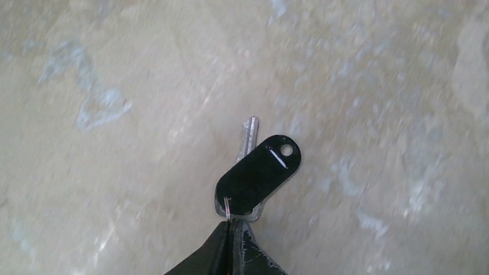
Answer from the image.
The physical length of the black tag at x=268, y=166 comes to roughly 4.4 cm.
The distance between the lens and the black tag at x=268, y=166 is 15.2 cm.
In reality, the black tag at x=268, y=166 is 2.2 cm wide.
